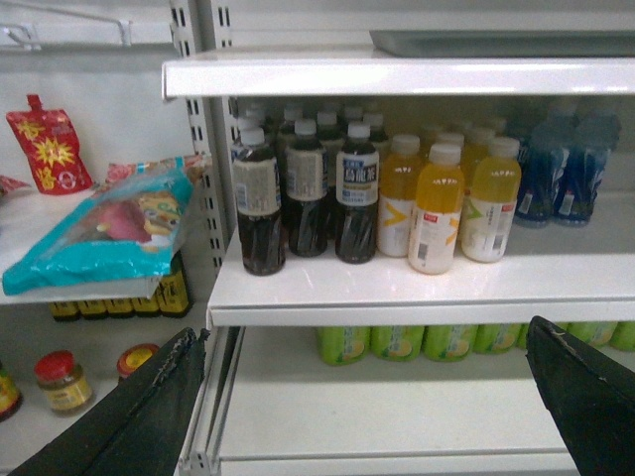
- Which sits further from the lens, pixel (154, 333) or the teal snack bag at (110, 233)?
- Farther: pixel (154, 333)
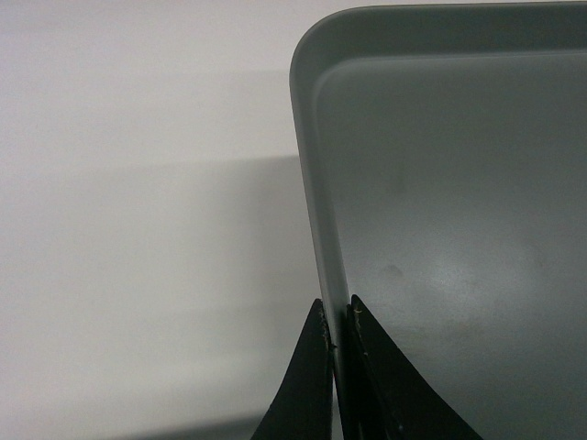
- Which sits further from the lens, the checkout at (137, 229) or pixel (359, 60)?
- Farther: the checkout at (137, 229)
